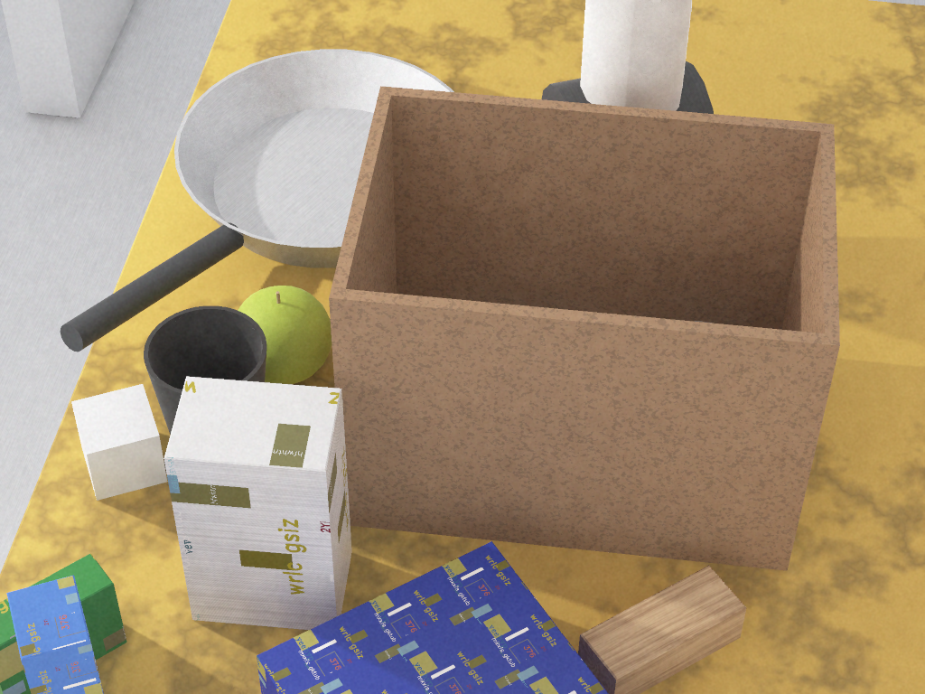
depth from camera for the box at (261,501)
In m, please. A rough figure will do. Return JSON. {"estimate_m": 1.1}
In this picture, how far from the camera is the spot at (49,194)? In m, please. A rough figure will do. Return JSON. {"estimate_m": 2.7}
Estimate depth: the pan at (267,169). In m, please. A rough figure will do. Return JSON. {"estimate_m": 1.5}
Quick check: how far is the box at (261,501) from the cube at (119,441)? In m, please. A rough figure will do. Return JSON. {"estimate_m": 0.2}
